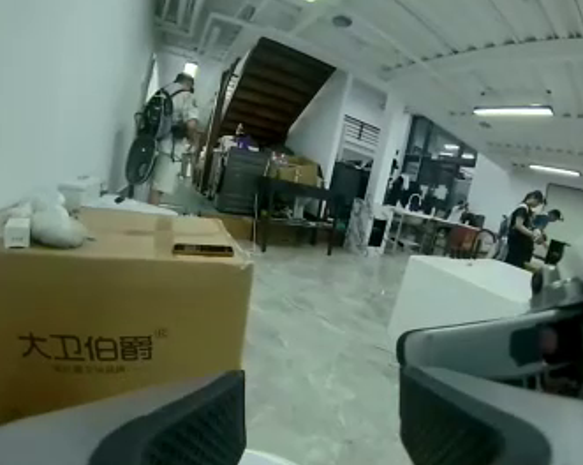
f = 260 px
- nearer of pixel <363, 333> and pixel <106, 182>: Pixel <363, 333>.
- Euclidean pixel <106, 182>–pixel <150, 51>: 2.16 m.
- pixel <175, 60> z-depth: 4.02 m.
- estimated depth of pixel <298, 330>: 1.59 m.
- far object pixel <224, 199> vs pixel <365, 147>: Pixel <365, 147>.
- camera-to-pixel <150, 51> distance: 3.10 m.
